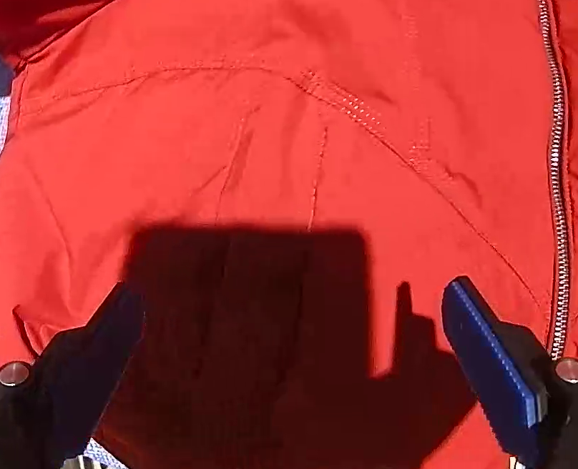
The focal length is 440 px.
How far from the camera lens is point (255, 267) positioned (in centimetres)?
16.2

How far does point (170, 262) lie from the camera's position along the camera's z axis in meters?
0.16

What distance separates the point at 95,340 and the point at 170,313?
0.07m

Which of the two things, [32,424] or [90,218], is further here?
[90,218]

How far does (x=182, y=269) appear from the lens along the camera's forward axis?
0.530 ft

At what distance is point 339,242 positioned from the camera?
16.6 cm

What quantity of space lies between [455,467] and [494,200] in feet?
0.39

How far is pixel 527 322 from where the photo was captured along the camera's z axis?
17.3 cm

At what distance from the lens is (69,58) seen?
183 millimetres

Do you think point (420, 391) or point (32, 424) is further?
point (420, 391)

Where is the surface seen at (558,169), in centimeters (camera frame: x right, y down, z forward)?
(13.2, -2.7, 18.5)

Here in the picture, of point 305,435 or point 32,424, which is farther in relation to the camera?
point 305,435

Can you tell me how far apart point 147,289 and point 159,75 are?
0.09 meters

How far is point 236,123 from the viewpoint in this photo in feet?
0.54

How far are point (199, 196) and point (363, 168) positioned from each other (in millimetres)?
64

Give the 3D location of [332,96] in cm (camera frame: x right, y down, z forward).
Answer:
(1.7, -5.5, 17.0)

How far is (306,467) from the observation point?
15.8 centimetres

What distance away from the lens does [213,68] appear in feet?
0.55

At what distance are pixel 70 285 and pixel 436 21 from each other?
20.0 cm

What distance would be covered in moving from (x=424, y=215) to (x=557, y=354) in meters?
0.10

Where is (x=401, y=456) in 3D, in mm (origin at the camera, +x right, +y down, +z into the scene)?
(44, 91, 158)
